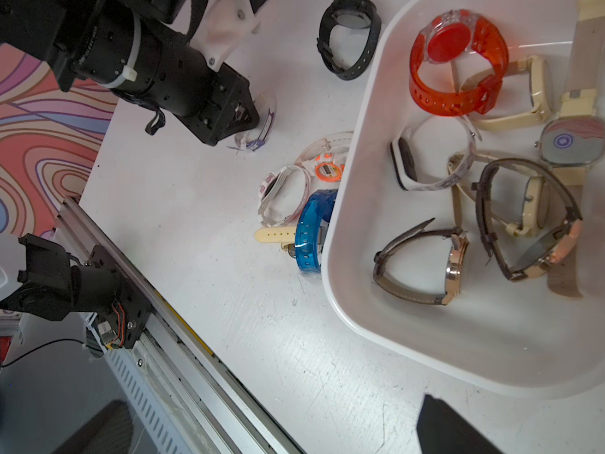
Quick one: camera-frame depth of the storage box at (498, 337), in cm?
22.7 cm

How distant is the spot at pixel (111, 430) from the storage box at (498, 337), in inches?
9.6 in

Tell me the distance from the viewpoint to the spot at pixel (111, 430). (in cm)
7.4 cm

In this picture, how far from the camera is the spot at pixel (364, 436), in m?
0.257 m

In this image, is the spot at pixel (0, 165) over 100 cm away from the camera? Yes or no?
no

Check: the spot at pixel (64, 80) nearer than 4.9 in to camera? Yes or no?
no

